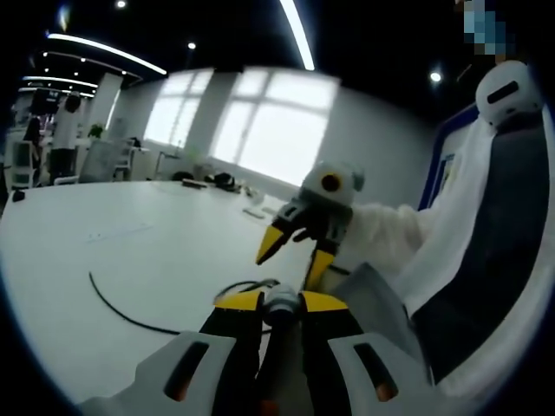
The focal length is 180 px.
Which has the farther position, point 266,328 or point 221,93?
point 221,93

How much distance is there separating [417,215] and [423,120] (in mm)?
2666

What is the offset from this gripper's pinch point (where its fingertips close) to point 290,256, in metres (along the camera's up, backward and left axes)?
(-0.148, -0.659, -0.042)

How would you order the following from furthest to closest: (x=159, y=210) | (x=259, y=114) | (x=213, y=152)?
(x=213, y=152) > (x=259, y=114) > (x=159, y=210)

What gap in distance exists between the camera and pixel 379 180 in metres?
2.138

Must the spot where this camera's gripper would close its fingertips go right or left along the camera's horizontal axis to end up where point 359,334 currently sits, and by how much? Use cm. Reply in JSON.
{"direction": "right", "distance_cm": 2.7}

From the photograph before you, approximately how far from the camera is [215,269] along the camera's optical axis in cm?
51.2

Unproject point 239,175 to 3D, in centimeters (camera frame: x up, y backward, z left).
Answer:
(50.4, -267.9, 60.7)

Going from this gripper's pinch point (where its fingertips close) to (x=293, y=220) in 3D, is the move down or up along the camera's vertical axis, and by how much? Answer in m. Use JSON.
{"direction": "up", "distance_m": 0.044}

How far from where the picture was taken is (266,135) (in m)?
2.496

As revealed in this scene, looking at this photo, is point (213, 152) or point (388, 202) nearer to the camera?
point (388, 202)

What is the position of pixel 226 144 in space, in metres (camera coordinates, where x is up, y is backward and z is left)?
(1.014, -2.668, 0.837)

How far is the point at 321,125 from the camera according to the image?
7.477ft

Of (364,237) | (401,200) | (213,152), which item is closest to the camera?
(364,237)

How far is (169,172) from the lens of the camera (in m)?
1.423

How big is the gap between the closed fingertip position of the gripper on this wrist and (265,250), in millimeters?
86

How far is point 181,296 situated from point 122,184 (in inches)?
37.41

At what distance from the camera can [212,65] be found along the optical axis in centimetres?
253.8

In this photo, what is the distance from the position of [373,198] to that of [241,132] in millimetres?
2114

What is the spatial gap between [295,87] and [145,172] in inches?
114.50

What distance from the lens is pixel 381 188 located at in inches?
84.20

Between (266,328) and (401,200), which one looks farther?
(401,200)

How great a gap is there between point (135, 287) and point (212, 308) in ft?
0.636

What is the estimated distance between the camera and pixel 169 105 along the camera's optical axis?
2877 millimetres

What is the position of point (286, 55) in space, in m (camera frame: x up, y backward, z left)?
(2.363, -2.105, -0.097)

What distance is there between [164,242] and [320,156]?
216.8cm

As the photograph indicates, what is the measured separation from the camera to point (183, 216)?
77.4cm
